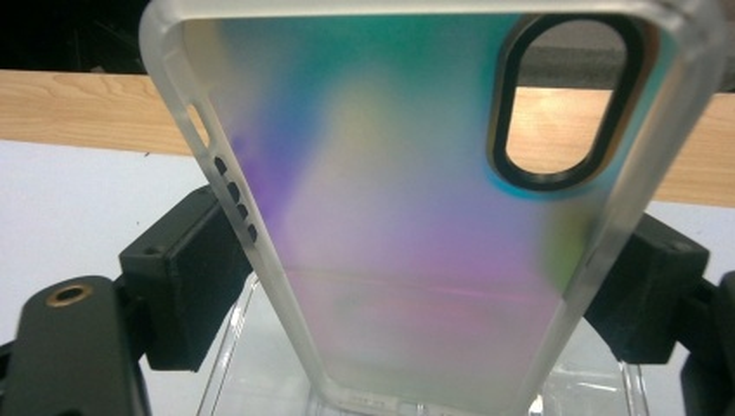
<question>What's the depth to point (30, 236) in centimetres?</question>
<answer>23.2 cm</answer>
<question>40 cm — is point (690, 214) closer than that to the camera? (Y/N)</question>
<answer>Y</answer>
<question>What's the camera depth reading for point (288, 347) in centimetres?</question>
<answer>16.9 cm</answer>
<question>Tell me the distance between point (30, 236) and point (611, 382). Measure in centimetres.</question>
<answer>31.9 cm</answer>
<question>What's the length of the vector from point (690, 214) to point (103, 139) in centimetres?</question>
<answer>39.5 cm</answer>
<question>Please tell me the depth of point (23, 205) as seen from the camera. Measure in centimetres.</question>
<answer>24.9 cm</answer>
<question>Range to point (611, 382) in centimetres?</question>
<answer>14.2 cm</answer>
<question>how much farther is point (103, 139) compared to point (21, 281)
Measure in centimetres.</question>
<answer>9.2 cm</answer>
